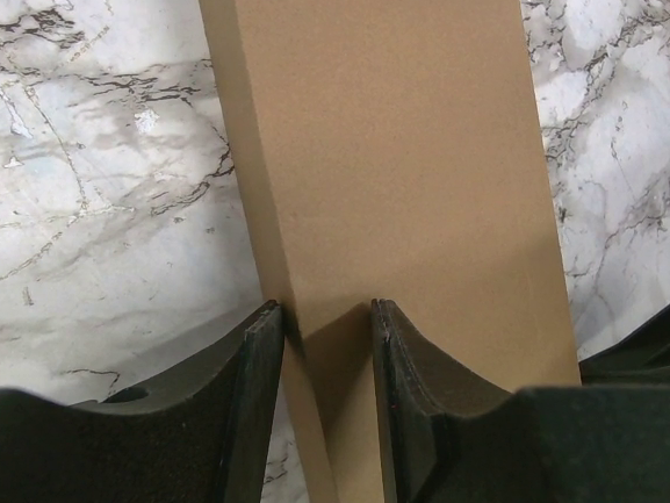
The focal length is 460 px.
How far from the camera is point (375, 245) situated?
14.6cm

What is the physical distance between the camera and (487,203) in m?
0.172

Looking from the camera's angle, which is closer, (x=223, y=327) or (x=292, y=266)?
(x=292, y=266)

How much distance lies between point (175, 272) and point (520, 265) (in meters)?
0.131

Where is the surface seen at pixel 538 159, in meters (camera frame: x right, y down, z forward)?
(0.086, -0.039, 0.189)

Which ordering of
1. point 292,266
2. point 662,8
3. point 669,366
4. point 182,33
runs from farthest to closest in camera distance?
1. point 662,8
2. point 669,366
3. point 182,33
4. point 292,266

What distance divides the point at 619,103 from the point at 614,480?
32.9 cm

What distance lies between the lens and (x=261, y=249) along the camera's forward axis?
0.152 metres

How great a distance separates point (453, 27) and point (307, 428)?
0.151m

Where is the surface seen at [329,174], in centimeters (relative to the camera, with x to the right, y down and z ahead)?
(-0.2, -2.3, 13.9)

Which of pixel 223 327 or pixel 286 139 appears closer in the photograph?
pixel 286 139

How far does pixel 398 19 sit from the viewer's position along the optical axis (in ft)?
0.500

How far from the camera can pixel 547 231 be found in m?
0.192

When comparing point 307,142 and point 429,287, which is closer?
point 307,142

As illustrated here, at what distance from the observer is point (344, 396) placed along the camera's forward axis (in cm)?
14.0

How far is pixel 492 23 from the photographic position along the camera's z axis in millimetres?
174

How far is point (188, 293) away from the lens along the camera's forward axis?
15.2 cm

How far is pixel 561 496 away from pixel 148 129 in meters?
0.151

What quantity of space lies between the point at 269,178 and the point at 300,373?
6.1cm

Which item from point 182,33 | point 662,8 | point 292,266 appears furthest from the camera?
point 662,8

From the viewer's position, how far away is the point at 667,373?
189 millimetres

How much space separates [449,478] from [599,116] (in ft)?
0.960

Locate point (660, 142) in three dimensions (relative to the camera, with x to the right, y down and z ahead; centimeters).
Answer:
(23.2, -7.8, 31.4)
